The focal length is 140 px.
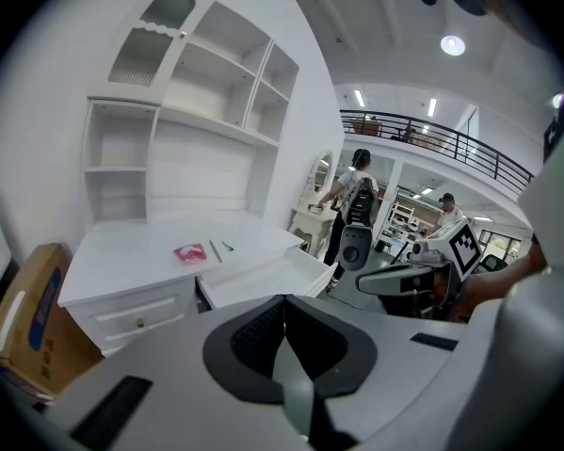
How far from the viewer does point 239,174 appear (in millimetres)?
1016

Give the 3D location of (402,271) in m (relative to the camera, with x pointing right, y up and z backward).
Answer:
(0.169, -0.065, -0.159)

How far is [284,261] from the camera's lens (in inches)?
31.78

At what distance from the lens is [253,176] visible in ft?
3.454

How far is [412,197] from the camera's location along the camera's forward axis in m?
3.789

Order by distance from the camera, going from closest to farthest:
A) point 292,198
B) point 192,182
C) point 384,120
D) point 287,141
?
1. point 192,182
2. point 287,141
3. point 292,198
4. point 384,120

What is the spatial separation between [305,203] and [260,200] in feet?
2.864

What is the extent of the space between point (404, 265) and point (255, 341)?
0.244 metres

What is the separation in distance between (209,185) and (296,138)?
971 mm

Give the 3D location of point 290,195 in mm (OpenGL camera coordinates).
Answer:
(97, 345, -1608)

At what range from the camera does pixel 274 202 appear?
144.6cm

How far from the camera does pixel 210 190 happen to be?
2.953ft

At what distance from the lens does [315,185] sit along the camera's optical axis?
197.9 cm

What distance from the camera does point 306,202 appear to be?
5.800ft

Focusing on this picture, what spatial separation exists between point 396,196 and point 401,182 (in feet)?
4.865

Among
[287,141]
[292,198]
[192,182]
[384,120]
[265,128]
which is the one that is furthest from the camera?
[384,120]

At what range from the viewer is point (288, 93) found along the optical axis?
2.486ft

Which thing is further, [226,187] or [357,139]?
[357,139]

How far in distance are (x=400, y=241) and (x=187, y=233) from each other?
4414 mm

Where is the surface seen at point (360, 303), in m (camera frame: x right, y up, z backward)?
(0.973, -0.977, -1.518)

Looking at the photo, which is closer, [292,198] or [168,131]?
[168,131]

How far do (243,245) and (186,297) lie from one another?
302mm

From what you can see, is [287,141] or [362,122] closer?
[287,141]
